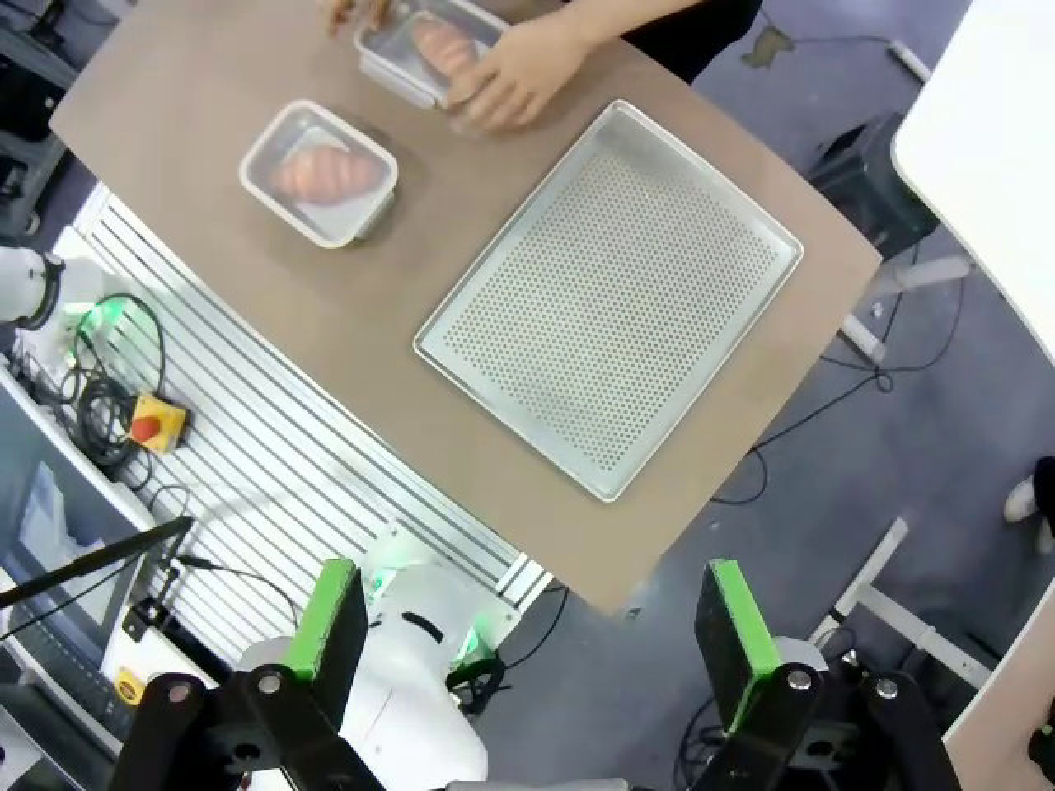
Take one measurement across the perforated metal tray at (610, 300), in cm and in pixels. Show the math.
True size ≈ 30.6 cm
Edge pixels: (512, 218), (711, 378)
Size in the image = sqrt((711 - 512)^2 + (378 - 218)^2) = 255 px
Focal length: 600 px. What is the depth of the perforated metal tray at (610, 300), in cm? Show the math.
Distance from the camera = focal length * true size / size in the image = 600 * 30.6 / 255 = 72.0 cm
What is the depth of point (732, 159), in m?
0.685
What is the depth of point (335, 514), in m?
0.856
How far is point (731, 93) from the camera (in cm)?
154.7
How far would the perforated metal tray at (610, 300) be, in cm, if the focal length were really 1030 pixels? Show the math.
Distance from the camera = focal length * true size / size in the image = 1030 * 30.6 / 255 = 123.6 cm
